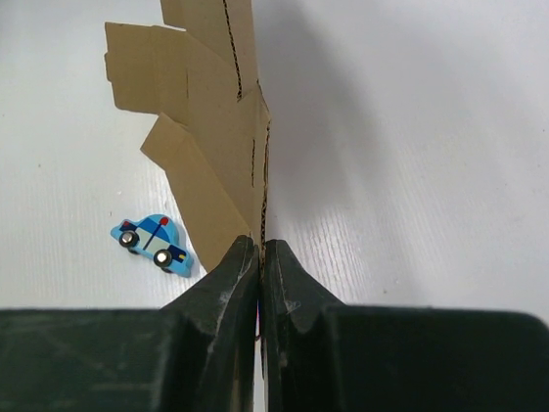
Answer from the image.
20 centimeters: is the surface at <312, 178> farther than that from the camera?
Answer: Yes.
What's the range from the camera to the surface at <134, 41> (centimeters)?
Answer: 36.6 centimeters.
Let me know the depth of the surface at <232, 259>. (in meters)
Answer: 0.115 meters.
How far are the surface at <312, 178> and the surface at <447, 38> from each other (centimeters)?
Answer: 20.3 centimeters.
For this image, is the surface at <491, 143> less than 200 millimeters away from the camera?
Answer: No.
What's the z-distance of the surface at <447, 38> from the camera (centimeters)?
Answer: 38.8 centimeters.
